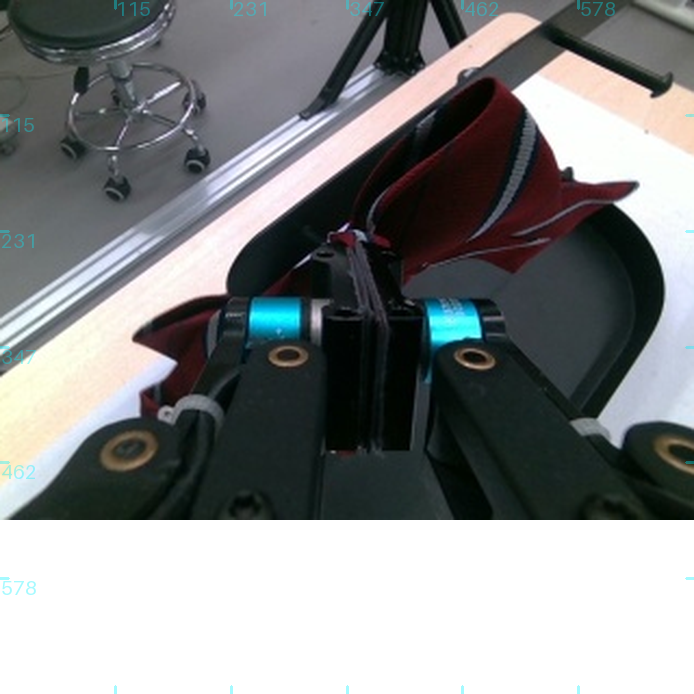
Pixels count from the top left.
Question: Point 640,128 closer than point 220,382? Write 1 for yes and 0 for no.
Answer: 0

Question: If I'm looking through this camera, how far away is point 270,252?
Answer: Depth: 10.2 cm.

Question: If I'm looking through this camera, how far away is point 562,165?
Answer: It's roughly 39.9 cm from the lens.

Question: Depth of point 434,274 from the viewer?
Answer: It's about 33.5 cm away.

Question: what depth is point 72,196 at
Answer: 117.4 cm or so.

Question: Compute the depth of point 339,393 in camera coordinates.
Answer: 8.4 cm from the camera.

